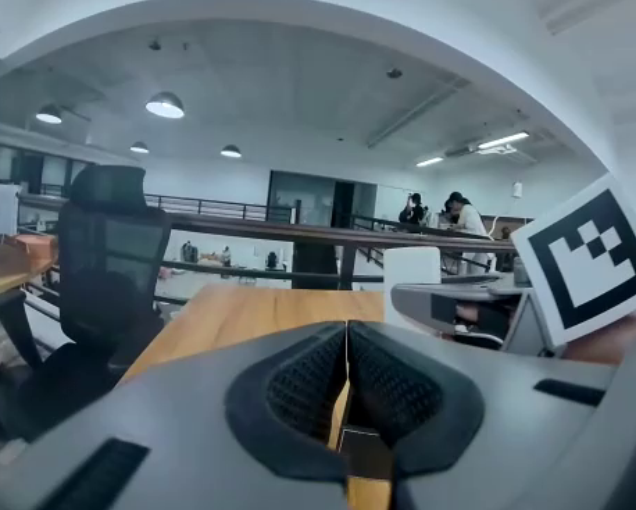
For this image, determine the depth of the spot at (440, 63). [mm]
906 mm

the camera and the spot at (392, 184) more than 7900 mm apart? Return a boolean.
false

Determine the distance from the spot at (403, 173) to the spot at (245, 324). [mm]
6446 mm

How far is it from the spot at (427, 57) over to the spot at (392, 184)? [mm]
5234 mm

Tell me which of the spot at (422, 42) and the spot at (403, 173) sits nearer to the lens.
the spot at (422, 42)

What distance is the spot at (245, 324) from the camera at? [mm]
607 mm

